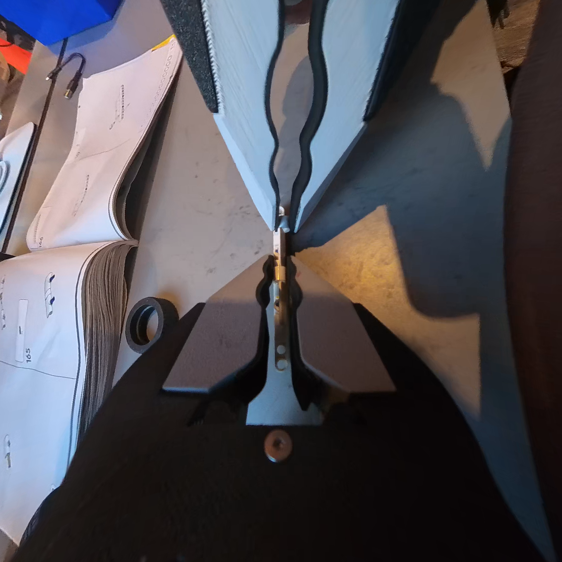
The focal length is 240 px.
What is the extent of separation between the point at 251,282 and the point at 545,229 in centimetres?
12.5

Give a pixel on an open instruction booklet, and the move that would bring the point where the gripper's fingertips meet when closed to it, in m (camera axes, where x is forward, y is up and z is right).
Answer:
(61, 273), offset (0.046, -0.009, -0.185)

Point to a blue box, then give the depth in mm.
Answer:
(54, 18), 407 mm

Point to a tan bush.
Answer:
(279,272)

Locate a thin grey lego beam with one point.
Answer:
(280, 337)

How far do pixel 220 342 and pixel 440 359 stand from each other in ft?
0.33

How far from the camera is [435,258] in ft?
0.40

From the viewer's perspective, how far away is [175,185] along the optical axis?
22.0 cm

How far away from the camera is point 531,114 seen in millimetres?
109

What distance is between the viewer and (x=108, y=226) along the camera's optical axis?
0.21 m

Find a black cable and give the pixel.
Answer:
[74,83]

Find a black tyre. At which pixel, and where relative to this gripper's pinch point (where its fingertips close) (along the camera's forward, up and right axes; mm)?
(149, 325), offset (43, -52, -109)

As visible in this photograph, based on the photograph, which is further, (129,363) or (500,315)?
(129,363)

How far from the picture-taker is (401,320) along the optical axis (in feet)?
0.40

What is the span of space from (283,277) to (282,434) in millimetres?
86

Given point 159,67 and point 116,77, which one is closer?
point 159,67

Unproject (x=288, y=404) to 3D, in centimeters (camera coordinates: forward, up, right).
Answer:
(13.6, -7.1, 0.4)

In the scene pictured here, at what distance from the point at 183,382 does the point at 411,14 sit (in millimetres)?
136

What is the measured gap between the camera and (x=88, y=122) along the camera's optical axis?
32.5 cm

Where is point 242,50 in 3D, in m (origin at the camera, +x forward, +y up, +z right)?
(0.081, 0.079, -0.013)

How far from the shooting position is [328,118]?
0.315ft

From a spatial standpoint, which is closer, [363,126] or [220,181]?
[363,126]

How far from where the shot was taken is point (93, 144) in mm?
300
